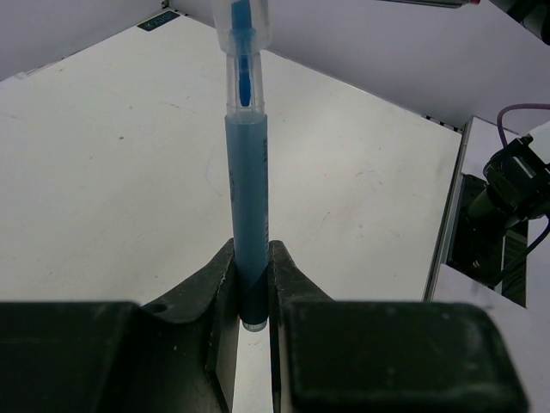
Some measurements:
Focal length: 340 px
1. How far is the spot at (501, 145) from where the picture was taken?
639 millimetres
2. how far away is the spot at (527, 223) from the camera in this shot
536 millimetres
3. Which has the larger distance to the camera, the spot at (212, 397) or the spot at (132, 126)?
The spot at (132, 126)
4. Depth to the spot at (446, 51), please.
625 millimetres
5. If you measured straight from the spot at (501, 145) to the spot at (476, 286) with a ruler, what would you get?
341 millimetres
